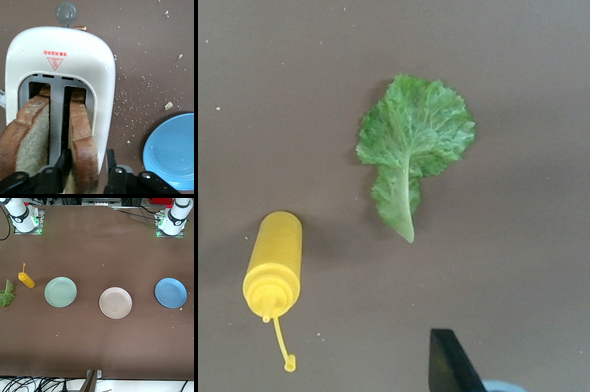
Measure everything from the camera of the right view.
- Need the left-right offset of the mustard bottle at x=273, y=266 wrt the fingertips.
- Estimate: 1.4 in left.
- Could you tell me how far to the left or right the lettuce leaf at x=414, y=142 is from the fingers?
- My estimate is 3.9 in right.
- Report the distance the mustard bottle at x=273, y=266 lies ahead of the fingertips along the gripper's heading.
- 7.8 in from the fingertips.
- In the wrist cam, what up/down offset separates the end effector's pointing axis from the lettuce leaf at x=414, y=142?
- Shift 2.3 in up to line up.
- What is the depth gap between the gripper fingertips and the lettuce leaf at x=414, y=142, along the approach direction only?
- 12.1 in in the pointing direction.
